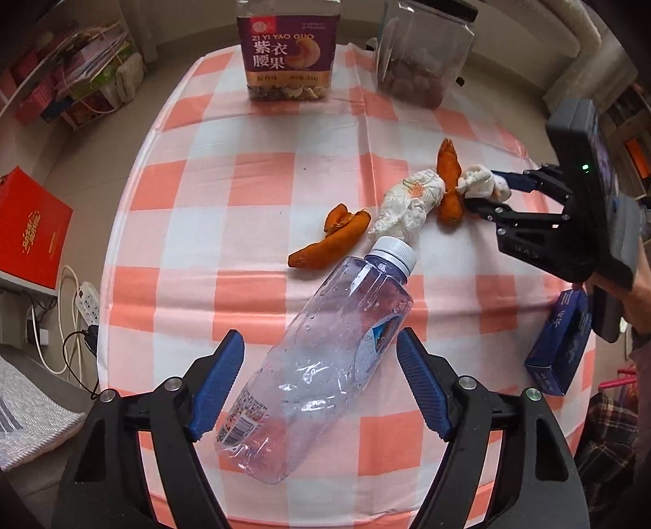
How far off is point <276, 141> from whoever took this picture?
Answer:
Point <276, 141> sits about 21.9 centimeters away.
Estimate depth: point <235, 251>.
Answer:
19.1 centimeters from the camera.
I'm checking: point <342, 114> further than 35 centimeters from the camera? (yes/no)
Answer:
No.
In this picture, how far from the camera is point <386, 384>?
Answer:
The depth is 17.1 centimeters.
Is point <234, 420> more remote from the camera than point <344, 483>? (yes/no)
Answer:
No.
